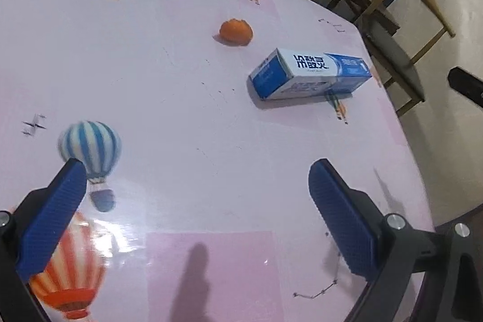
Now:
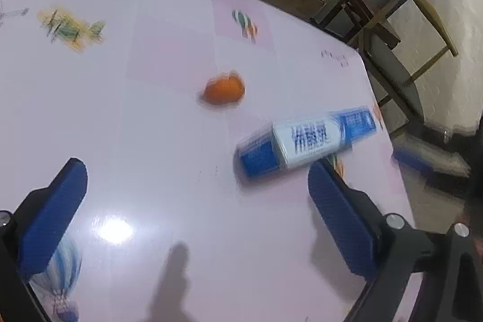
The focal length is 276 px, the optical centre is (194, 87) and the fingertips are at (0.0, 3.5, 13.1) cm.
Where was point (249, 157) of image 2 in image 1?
[260, 76]
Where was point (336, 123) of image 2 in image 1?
[333, 59]
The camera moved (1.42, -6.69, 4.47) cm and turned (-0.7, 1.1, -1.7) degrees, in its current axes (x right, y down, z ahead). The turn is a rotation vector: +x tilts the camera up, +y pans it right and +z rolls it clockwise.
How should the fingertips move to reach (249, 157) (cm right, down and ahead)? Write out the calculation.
Match in image 1: (260, 76)
Lens distortion: small
Without the rotation = (260, 76) rotated by (0.7, -1.1, 1.7) degrees = (255, 75)
Shift in y = 75 - 157 = -82 px
Pixels from centre = 75 - 87 = -12 px
Depth = (focal length * move down - pixels from centre * move ahead) / shift = (276 * (-6.69) - (-12) * 4.47) / (-82) = (-1846.44 - (-53.64)) / (-82) = -1792.8 / (-82) = 21.9 cm
Right of the camera ≈ 4.5 cm
Down from the camera ≈ 5.8 cm
Offset = (right, down, depth) - fingertips = (4.5, 5.8, 21.9) - (0.0, 3.5, 13.1) = (4.5, 2.3, 8.8) cm
If I closed now, would that point be between the fingertips? no
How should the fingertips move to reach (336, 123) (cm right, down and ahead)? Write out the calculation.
Match in image 1: (333, 59)
Lens distortion: too large to triangulate
Depth ≈ 25.2 cm
Right of the camera ≈ 14.4 cm
Down from the camera ≈ 3.7 cm
Offset = (right, down, depth) - fingertips = (14.4, 3.7, 25.2) - (0.0, 3.5, 13.1) = (14.4, 0.2, 12.1) cm
If I closed now, would that point be between the fingertips? no
